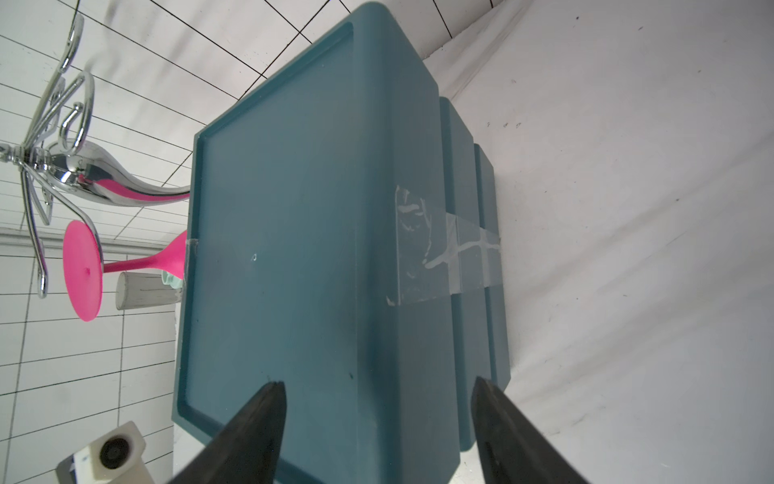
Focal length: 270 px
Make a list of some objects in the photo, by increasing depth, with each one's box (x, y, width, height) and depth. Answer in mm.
blue plastic drawer box: [173, 4, 286, 480]; 133 mm
white camera: [56, 421, 98, 63]; 211 mm
pink kitchen utensil: [62, 221, 125, 100]; 220 mm

